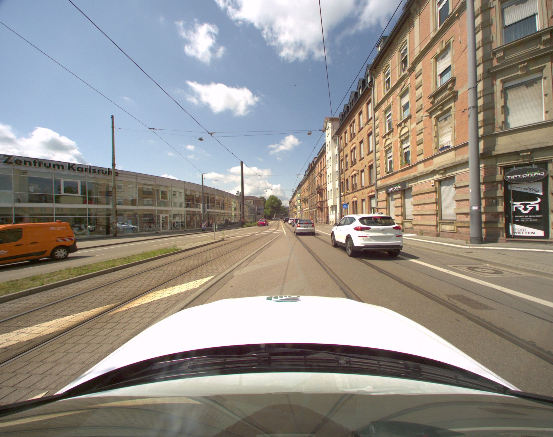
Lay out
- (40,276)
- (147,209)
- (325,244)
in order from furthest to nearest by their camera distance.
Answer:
(147,209)
(325,244)
(40,276)

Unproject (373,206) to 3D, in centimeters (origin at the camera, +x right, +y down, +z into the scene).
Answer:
(973, -107, 2160)

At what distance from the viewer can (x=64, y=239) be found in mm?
9927

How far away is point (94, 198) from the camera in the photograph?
2375 centimetres

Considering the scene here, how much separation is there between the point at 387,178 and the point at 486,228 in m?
9.48

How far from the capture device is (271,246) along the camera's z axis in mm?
11450

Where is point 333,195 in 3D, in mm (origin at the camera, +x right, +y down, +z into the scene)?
(8784, -3490, 34184)

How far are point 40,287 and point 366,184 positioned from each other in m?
23.7

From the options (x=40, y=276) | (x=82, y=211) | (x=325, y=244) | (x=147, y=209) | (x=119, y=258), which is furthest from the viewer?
(x=147, y=209)

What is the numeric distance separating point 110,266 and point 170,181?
23.7 m

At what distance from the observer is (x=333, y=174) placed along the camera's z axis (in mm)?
34176

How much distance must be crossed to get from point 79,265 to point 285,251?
8273 mm

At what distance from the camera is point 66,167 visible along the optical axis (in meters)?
19.3

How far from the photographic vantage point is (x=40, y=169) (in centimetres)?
1811

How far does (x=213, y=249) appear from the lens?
428 inches

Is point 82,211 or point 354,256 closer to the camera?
point 354,256

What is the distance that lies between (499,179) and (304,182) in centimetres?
6830

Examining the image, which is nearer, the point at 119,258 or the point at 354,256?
the point at 354,256

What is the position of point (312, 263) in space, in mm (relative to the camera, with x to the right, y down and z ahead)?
(1094, 1573, 7096)

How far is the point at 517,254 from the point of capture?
7013mm

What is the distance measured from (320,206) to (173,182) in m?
28.5

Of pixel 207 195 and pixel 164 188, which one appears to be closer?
pixel 164 188

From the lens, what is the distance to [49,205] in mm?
18426
